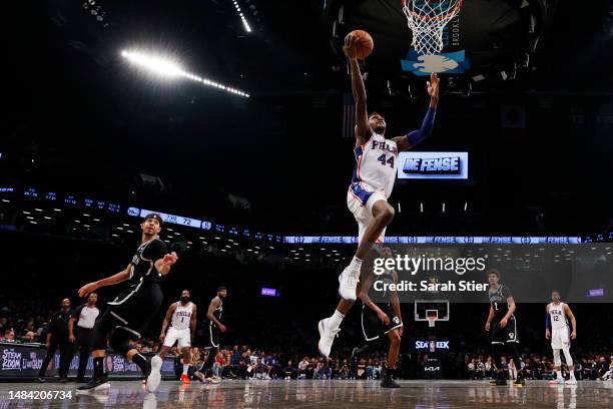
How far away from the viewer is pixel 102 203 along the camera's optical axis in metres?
23.7

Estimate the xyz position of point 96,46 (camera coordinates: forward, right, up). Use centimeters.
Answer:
(2020, -756, 568)

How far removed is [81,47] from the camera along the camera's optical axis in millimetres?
20031

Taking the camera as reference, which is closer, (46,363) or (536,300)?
(46,363)

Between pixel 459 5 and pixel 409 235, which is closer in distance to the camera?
pixel 459 5

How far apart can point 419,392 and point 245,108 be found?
20.8 meters

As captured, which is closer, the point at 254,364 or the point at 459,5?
the point at 459,5

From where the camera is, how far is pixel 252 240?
30.5 metres

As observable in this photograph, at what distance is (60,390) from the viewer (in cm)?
663

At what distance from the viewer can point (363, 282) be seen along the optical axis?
7.00 m

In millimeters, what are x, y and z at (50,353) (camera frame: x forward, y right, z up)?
(10516, -4796, -2788)

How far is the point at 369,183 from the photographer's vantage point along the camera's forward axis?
18.1 feet

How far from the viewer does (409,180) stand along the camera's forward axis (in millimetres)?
29531

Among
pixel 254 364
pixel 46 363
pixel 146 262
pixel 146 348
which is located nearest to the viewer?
pixel 146 262

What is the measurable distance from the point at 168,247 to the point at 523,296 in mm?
17942

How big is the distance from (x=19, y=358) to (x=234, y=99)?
1614 centimetres

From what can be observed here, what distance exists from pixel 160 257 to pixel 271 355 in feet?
66.8

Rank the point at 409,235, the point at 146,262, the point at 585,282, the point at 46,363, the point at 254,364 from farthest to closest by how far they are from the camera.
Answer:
the point at 409,235 > the point at 585,282 > the point at 254,364 > the point at 46,363 > the point at 146,262

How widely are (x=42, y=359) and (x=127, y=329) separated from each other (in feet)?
23.7

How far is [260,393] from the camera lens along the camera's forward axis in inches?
230

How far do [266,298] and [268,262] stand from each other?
2168 mm

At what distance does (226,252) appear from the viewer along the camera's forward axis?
3141cm

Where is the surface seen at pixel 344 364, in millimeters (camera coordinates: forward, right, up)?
(24828, 1662, -7069)
